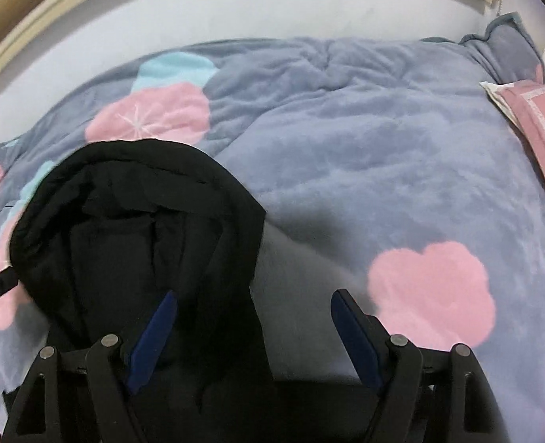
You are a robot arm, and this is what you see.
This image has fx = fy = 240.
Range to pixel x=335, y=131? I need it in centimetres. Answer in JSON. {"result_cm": 28.2}
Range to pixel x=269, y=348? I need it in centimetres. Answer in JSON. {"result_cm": 18.1}
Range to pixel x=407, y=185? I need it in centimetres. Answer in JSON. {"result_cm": 24.3}
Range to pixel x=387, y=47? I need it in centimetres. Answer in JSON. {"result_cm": 33.5}
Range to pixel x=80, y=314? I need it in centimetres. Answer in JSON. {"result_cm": 16.1}
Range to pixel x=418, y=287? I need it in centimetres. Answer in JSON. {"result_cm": 19.5}
